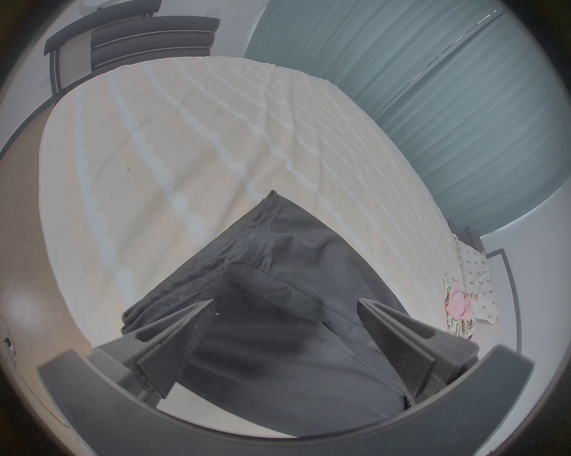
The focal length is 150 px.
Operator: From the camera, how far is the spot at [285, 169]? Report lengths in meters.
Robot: ~0.210 meters
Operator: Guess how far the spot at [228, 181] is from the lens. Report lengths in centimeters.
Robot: ~16.3 centimeters
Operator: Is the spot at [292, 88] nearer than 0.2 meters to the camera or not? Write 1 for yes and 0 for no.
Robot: 0
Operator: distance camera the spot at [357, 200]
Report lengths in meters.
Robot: ~0.269 meters
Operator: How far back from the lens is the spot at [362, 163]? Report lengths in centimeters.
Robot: ~35.6 centimeters
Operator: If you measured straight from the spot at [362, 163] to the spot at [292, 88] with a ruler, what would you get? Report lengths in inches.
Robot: ~13.6 inches
